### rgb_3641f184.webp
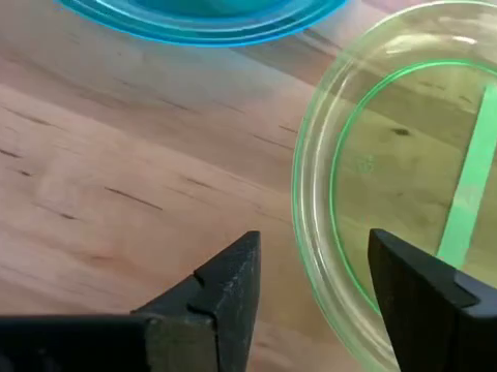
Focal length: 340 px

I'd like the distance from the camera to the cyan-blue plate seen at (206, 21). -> About 12.6 cm from the camera.
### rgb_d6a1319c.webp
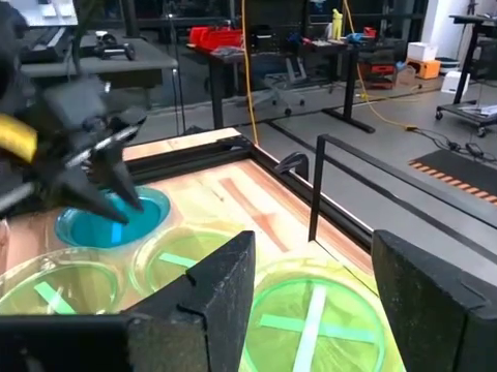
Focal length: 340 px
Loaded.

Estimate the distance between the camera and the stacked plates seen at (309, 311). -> I'd estimate 31.0 cm.
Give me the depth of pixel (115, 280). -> That's 42.0 cm.
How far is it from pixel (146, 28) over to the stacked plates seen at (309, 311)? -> Roughly 364.3 cm in a straight line.
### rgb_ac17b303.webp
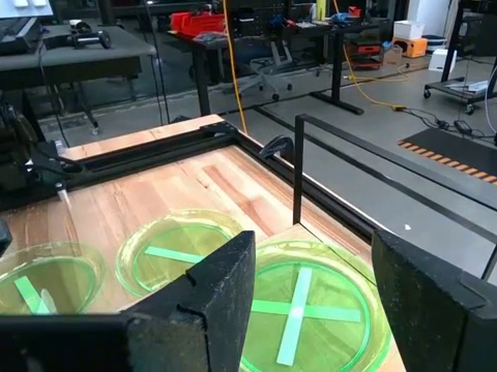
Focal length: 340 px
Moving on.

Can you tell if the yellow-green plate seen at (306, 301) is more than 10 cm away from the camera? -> Yep.
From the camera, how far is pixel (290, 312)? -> That's 29.3 cm.
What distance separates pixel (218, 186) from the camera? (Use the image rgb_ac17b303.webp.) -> Around 56.0 cm.
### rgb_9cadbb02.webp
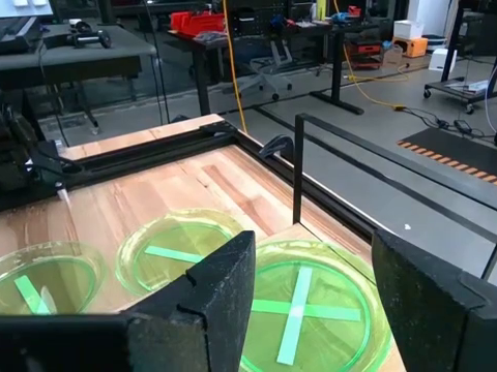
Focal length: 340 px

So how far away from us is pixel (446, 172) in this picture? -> 211.8 cm, roughly.
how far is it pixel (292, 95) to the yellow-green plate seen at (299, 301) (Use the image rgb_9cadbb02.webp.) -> My estimate is 342.5 cm.
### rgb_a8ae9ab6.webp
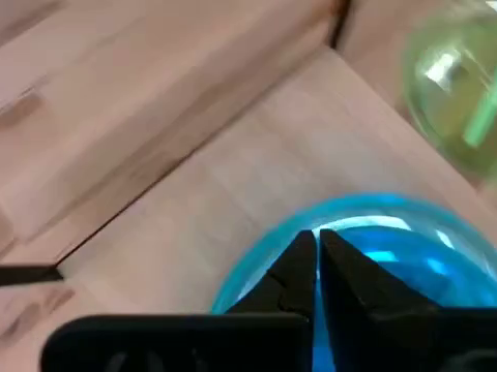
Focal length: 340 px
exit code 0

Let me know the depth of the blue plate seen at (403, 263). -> It's 15.7 cm away.
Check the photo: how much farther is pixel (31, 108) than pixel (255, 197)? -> Pixel (31, 108) sits 6.4 cm further back.
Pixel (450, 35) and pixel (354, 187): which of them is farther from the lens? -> Farther: pixel (450, 35)
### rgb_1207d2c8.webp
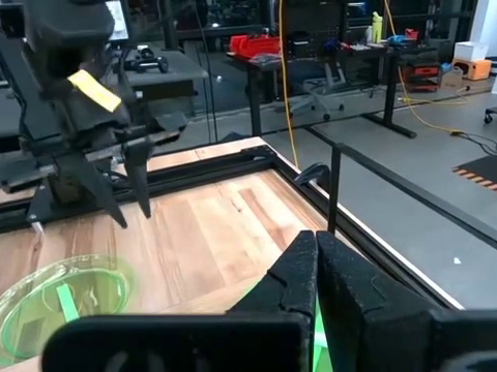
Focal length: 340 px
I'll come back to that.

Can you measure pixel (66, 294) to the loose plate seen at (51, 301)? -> The distance is about 1.7 cm.
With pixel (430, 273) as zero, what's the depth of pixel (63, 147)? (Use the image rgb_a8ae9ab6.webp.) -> By about 9.0 cm.
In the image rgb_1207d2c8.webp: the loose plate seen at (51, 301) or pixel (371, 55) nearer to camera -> That would be the loose plate seen at (51, 301).
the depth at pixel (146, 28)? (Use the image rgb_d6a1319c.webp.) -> Close to 338.6 cm.
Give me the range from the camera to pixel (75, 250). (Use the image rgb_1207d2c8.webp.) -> Depth: 51.3 cm.
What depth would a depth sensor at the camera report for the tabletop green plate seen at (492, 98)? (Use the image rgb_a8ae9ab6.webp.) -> Approximately 24.0 cm.
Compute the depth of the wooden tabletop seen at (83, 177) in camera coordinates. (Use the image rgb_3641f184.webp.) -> Approximately 12.0 cm.
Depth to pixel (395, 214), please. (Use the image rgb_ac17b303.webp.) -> Roughly 182.4 cm from the viewpoint.
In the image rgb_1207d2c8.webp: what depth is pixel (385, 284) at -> Its depth is about 6.6 cm.
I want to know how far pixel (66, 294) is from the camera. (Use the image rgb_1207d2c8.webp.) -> Its depth is about 43.7 cm.
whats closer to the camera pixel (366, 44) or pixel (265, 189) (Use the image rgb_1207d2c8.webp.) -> Pixel (265, 189).
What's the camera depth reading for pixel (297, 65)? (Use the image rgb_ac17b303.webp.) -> Roughly 389.5 cm.
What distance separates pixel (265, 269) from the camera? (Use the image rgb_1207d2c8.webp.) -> It's about 44.1 cm away.
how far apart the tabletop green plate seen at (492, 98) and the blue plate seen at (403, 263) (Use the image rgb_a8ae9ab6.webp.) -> About 17.5 cm apart.
